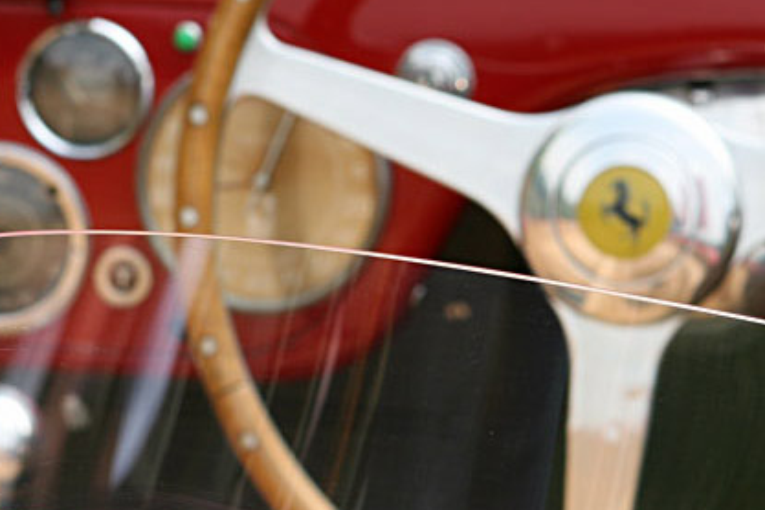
Width across the large round gauge at (276, 200), please. 0.117 metres.
What's the distance to the wooden steering wheel from the camera position? 1.184 metres.
Please tell me whether the clear windscreen or the large round gauge at (276, 200) is farther from the camera. The large round gauge.
